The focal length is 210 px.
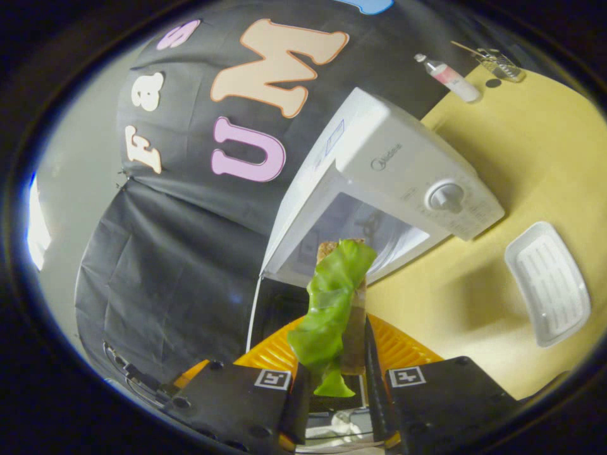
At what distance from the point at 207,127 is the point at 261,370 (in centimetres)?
79.0

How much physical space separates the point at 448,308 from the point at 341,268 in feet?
0.810

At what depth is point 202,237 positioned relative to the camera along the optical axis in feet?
3.153

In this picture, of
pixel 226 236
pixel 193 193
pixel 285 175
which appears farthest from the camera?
pixel 226 236

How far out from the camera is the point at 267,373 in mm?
63

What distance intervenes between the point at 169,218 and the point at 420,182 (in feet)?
3.712

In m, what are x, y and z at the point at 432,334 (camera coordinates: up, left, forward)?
(-0.193, -0.195, 0.227)

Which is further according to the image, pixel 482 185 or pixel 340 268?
pixel 482 185

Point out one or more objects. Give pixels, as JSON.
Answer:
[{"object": "wire basket", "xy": [502, 61]}, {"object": "bottle", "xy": [450, 70]}]

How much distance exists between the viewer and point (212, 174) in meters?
0.798

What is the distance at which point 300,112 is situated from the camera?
1.707 feet

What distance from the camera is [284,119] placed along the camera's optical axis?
54.7cm

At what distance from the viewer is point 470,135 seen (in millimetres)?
260

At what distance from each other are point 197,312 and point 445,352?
4.154ft

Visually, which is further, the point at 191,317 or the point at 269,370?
the point at 191,317

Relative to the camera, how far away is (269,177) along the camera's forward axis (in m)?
0.788

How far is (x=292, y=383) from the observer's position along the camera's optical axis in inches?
2.35

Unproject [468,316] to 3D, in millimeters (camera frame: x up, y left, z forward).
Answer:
(-143, -223, 182)
